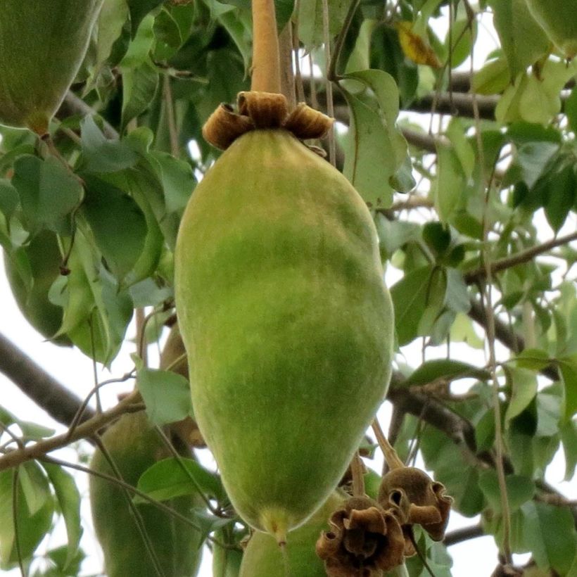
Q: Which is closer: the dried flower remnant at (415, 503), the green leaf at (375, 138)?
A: dried flower remnant
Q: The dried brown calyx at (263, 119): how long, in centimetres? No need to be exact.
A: 5
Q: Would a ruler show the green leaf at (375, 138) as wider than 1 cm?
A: yes
